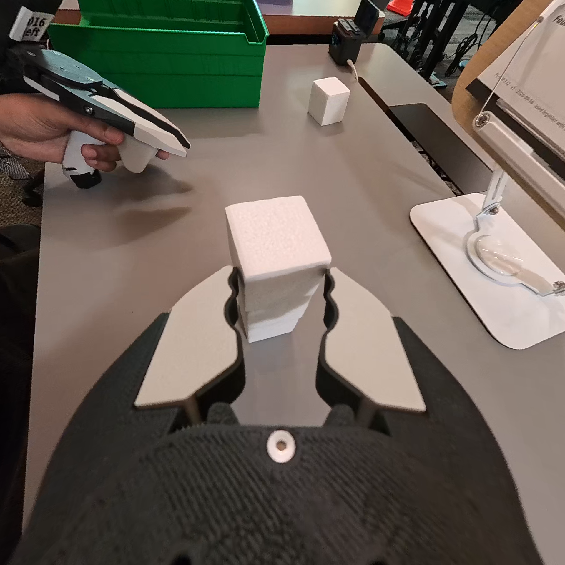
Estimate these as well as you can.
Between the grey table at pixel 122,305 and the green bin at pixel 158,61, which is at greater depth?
It's the green bin.
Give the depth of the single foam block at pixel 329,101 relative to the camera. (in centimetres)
Close to 39.9cm.
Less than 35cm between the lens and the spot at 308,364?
Yes
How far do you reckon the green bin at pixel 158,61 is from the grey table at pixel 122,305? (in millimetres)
Straight line: 358mm.
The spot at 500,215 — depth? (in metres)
About 0.372m.
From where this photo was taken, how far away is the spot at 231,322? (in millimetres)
About 100mm.
